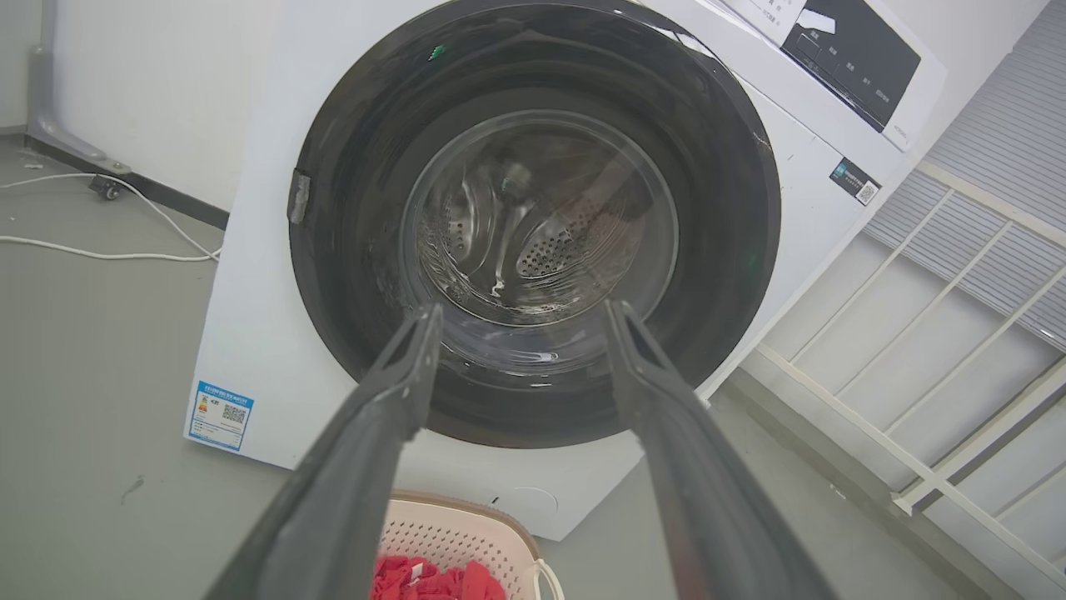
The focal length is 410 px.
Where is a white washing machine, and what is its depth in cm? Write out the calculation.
Pixel: (523, 159)
Opposite edges: (247, 145), (798, 294)
Size in the image = sqrt((798 - 247)^2 + (294 - 145)^2) = 571 px
Physical size: about 61.8 cm
Distance = focal length * physical size / size in the image = 410 * 61.8 / 571 = 44.4 cm
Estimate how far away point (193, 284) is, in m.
0.820
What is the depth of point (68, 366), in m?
0.576
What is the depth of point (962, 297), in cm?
130.2
